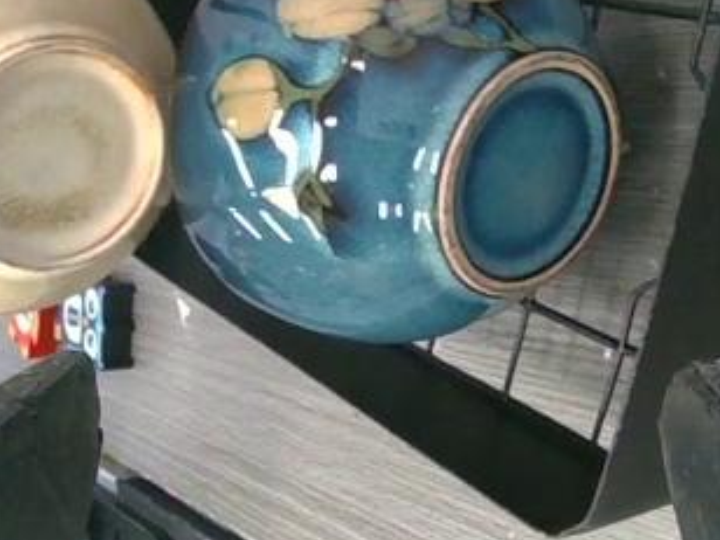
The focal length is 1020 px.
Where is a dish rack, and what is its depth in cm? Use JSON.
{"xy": [531, 410], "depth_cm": 30.7}
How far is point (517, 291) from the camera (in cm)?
24.8
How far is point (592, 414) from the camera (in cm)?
31.8
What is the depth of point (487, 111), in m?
0.22
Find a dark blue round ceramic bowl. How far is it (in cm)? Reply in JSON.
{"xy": [393, 111], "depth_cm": 21.9}
